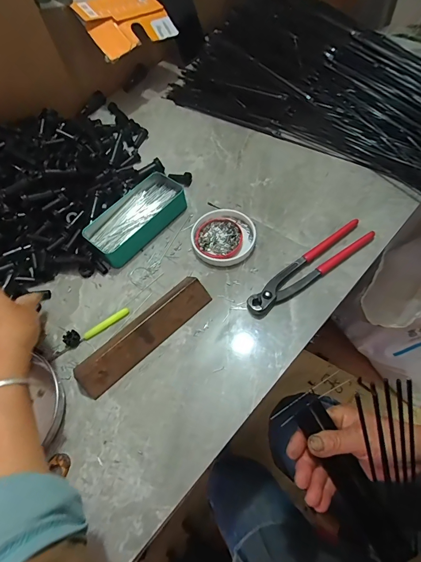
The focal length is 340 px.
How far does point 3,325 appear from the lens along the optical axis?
0.329 metres

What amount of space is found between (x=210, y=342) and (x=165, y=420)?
102 millimetres

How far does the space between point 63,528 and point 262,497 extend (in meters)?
0.386

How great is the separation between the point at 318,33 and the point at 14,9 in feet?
1.665

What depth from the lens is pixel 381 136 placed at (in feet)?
1.803

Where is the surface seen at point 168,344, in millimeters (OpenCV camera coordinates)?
(-52, 79, 419)

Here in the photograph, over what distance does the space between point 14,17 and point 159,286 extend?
0.458 m

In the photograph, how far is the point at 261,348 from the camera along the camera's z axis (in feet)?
1.334

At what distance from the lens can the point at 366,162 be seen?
0.552m

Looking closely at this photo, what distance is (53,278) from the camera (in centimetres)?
48.8

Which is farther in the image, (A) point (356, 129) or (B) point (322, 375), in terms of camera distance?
(B) point (322, 375)

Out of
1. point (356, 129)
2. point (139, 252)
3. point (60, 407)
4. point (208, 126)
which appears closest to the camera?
point (60, 407)

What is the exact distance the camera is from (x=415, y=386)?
3.713 feet

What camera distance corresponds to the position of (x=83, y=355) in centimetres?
42.0

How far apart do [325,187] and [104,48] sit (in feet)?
1.457

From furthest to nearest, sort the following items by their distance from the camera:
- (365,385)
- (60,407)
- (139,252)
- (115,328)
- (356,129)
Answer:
(365,385)
(356,129)
(139,252)
(115,328)
(60,407)

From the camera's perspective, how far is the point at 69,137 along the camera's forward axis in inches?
22.71

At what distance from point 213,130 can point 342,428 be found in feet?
1.721

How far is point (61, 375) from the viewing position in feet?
1.351

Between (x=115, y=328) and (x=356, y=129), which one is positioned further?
(x=356, y=129)

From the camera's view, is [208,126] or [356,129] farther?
[208,126]

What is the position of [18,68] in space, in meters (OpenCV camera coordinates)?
(-0.313, -0.347, 0.551)

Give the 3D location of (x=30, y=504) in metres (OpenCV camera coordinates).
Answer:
(-0.120, 0.149, 0.226)
